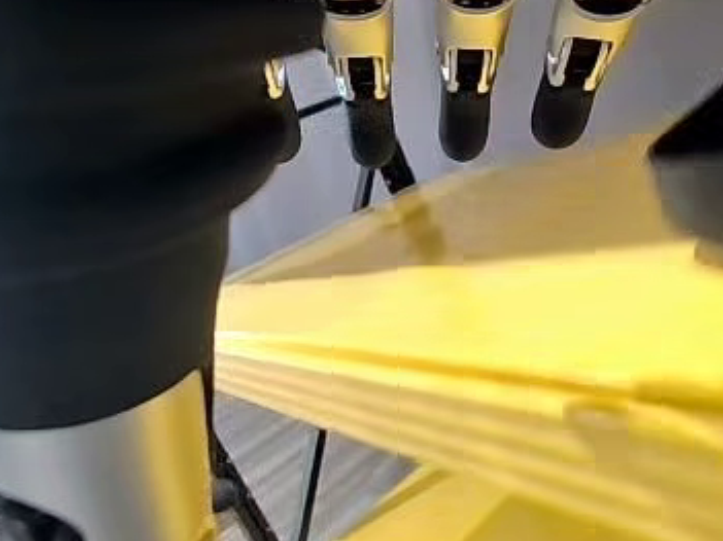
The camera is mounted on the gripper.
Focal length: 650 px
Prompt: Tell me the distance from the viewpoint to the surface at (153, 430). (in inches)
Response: 3 in.

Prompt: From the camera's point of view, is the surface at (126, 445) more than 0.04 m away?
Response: Yes.

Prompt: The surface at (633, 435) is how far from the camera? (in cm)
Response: 10 cm.

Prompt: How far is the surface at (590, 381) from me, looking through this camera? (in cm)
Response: 11 cm.

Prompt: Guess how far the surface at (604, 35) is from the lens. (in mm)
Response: 146 mm.

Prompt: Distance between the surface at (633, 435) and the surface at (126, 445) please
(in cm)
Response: 7 cm.

